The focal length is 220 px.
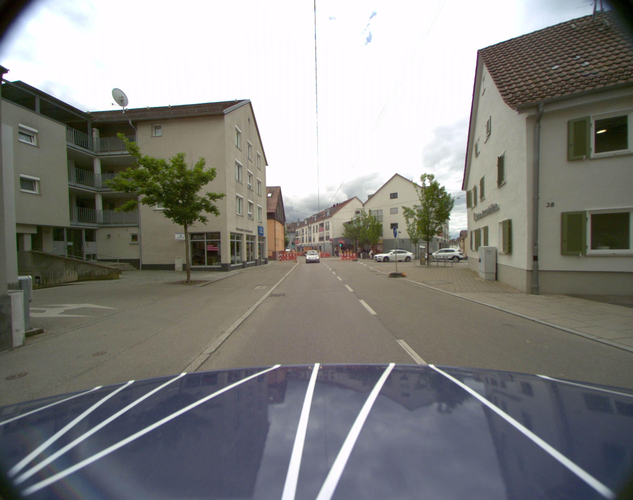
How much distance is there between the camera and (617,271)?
224 inches

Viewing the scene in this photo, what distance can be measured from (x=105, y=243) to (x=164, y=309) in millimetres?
15850

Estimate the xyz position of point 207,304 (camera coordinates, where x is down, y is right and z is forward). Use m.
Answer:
(1.68, -3.57, 7.22)

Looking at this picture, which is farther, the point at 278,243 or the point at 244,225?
the point at 278,243

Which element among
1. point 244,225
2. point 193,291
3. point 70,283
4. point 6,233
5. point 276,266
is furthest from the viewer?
point 276,266

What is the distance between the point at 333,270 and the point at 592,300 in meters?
15.2

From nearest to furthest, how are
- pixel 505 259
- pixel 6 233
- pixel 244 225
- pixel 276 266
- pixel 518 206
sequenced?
pixel 6 233 → pixel 518 206 → pixel 505 259 → pixel 244 225 → pixel 276 266

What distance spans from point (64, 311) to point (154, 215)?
12.2 meters

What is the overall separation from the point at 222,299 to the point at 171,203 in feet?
17.4

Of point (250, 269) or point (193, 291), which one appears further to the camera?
point (250, 269)

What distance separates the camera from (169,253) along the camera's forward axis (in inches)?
642

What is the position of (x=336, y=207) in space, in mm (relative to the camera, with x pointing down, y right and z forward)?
(-13356, 5425, 65400)

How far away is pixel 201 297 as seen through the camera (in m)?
8.07

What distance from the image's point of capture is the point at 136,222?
60.6 ft

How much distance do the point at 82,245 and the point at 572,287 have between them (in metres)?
27.8

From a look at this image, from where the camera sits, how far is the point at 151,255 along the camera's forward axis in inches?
649

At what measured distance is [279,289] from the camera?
31.8 ft

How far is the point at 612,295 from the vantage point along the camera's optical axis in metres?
5.76

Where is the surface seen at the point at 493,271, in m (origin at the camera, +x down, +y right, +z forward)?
(0.78, 7.16, 9.06)

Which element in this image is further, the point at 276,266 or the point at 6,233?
the point at 276,266

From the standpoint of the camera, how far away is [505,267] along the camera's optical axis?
8328mm

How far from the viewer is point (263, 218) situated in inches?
921

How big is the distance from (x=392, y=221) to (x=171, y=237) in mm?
35204
